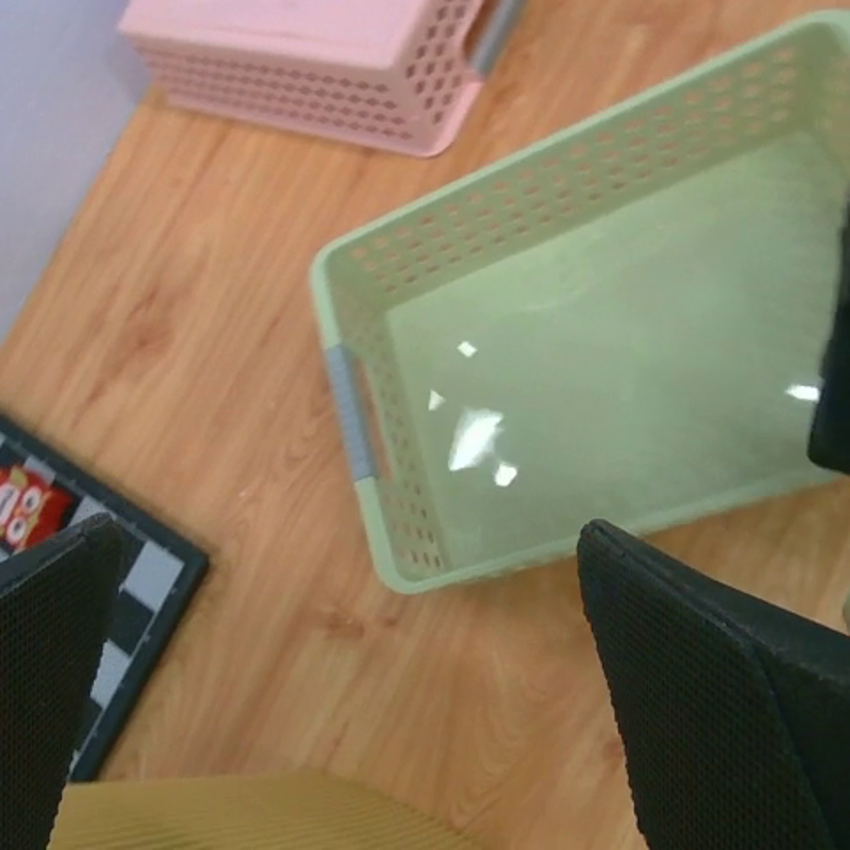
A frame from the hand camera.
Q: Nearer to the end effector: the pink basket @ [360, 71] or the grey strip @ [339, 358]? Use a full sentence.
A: Of the pink basket @ [360, 71] and the grey strip @ [339, 358], the fingertips are closer to the grey strip.
